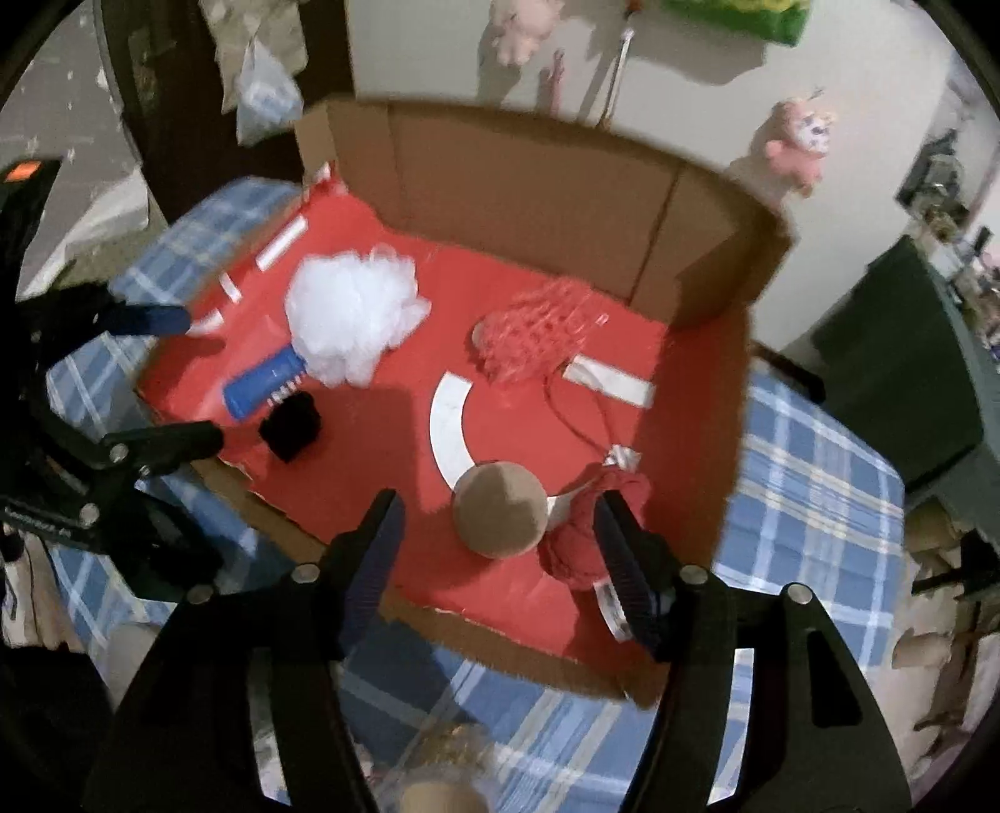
Input: Is the tan ball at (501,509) narrow enough to go between the gripper's fingers at their full opening of 0.1 m? Answer yes or no.
Output: yes
Input: hey, in this photo is the tan ball on the left or right side of the blue plaid cloth at (814,506)?
Output: left
Input: In the photo, is the blue plaid cloth at (814,506) further right or further left than the red pom-pom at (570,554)?
Output: right
